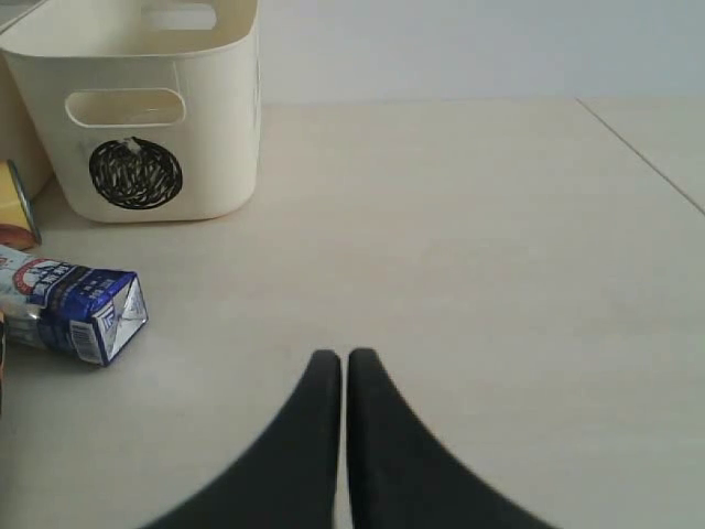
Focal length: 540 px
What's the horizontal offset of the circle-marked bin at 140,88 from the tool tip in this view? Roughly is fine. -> 14cm to the left, approximately.
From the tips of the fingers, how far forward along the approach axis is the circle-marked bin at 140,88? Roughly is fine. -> Roughly 29cm.
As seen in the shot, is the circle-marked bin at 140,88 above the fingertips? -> Yes.
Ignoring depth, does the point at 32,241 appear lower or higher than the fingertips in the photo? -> The point at 32,241 is higher in the photo.
